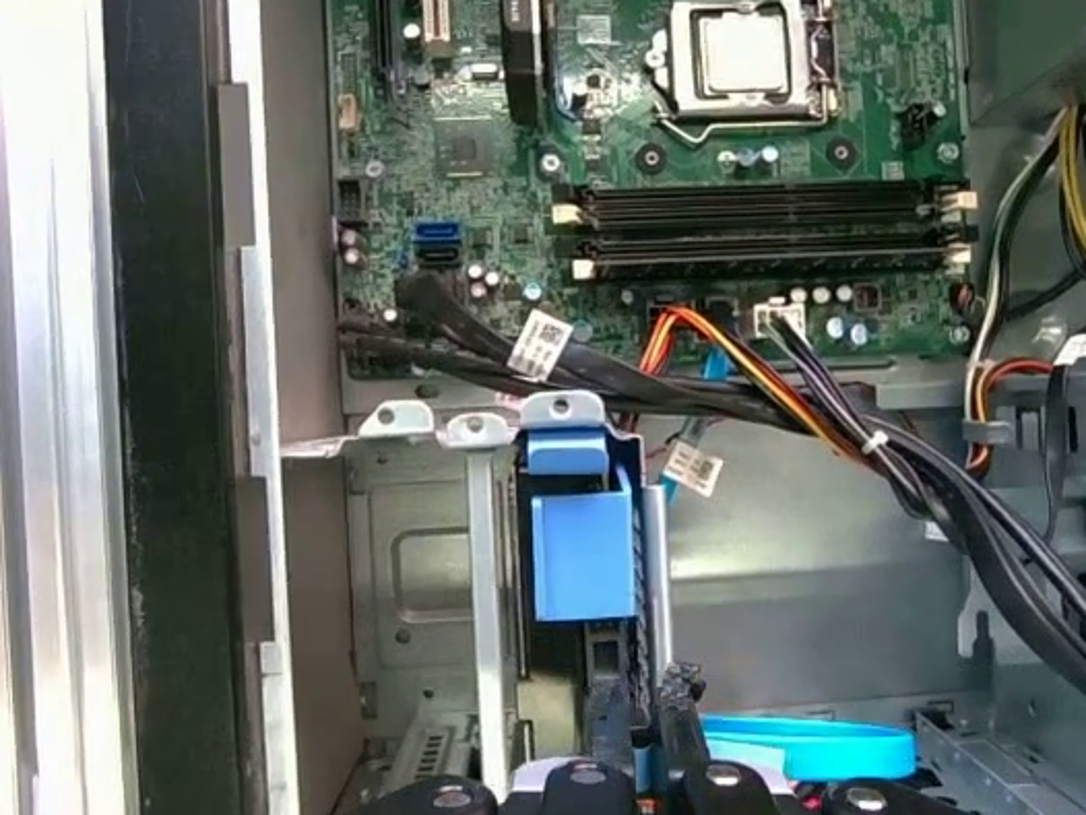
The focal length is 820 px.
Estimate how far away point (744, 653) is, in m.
0.333
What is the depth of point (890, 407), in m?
0.328
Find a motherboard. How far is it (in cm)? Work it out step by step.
Pixel: (620, 106)
Opposite edges: (333, 128), (963, 128)
Span in pixels = 963 - 333 = 630 px
Physical span ≈ 24.7 cm
Distance from the camera = focal length × physical span / span in pixels = 820 × 24.7 / 630 = 32.1 cm
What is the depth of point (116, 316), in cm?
14.9
